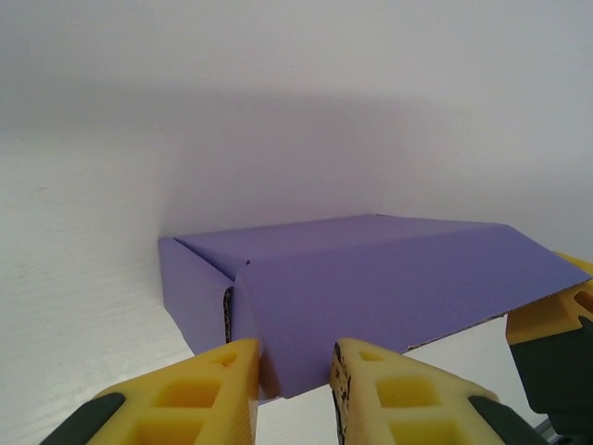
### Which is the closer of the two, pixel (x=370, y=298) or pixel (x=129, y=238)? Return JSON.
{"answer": "pixel (x=370, y=298)"}

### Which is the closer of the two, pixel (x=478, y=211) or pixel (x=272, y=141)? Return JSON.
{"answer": "pixel (x=272, y=141)"}

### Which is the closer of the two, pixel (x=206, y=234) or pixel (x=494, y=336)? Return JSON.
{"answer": "pixel (x=206, y=234)"}

